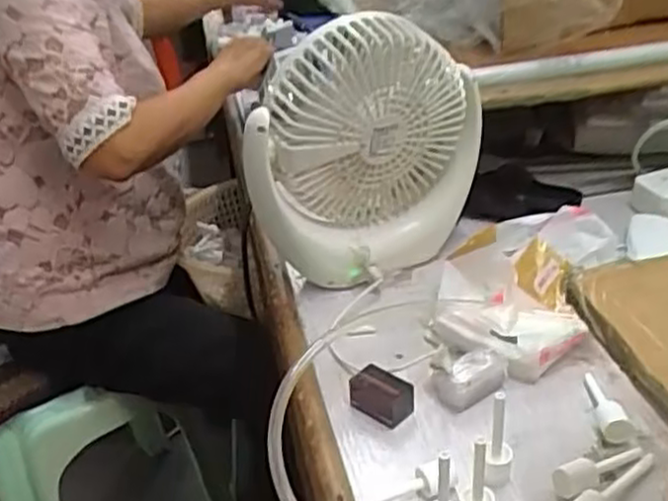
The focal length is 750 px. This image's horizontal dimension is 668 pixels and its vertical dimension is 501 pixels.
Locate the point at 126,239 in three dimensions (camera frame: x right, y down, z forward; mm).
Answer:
(-256, -13, 927)

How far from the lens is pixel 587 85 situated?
710 millimetres

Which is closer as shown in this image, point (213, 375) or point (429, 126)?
point (429, 126)

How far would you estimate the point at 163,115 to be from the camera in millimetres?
838

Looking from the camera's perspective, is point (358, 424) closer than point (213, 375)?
Yes

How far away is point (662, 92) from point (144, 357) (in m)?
0.671

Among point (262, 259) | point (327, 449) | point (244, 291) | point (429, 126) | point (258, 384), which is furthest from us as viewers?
point (244, 291)

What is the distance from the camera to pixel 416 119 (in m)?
0.591

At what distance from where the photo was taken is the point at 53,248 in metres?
0.879

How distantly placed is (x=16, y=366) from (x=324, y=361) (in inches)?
23.15

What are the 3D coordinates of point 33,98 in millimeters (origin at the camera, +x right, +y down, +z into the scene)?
(-303, -153, 756)

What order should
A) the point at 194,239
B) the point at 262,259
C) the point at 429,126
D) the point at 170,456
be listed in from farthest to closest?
the point at 170,456 → the point at 194,239 → the point at 262,259 → the point at 429,126

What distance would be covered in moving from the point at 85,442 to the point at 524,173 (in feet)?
2.107

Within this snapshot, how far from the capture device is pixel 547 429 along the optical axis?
0.480 meters

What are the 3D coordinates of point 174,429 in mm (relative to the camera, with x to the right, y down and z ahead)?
(-314, 352, 1466)

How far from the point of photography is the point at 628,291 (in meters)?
0.362

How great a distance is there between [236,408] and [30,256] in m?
0.306

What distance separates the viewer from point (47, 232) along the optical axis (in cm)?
87.6

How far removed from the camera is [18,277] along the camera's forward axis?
887mm

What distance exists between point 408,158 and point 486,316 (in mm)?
163

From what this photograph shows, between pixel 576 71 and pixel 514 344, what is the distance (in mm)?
316

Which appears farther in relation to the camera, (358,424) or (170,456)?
(170,456)

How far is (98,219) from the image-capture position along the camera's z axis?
91.2cm
